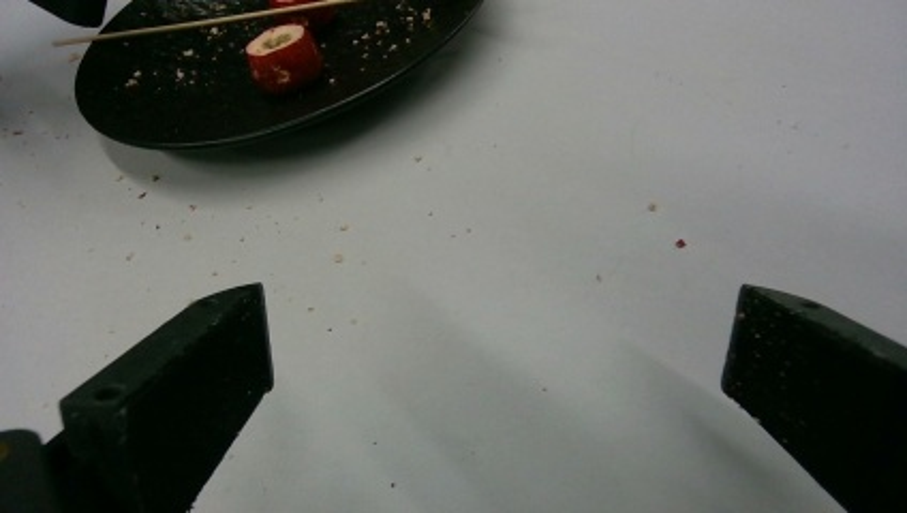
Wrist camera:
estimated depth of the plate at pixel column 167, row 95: 21.3cm
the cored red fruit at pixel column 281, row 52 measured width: 2.8cm
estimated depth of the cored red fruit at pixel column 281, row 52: 18.5cm
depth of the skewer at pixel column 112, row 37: 24.1cm
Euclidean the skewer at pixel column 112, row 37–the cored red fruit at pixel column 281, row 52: 12.7cm
